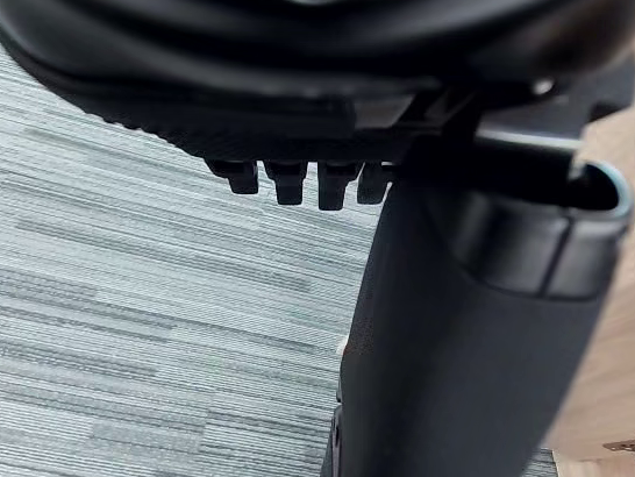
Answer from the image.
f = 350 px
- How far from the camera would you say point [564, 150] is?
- 0.048 metres.
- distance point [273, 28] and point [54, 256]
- 0.703 metres.
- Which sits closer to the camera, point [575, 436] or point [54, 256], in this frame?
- Point [575, 436].
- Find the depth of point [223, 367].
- 0.556 metres.
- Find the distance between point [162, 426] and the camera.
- 0.490 metres.
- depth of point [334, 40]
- 0.042 metres.
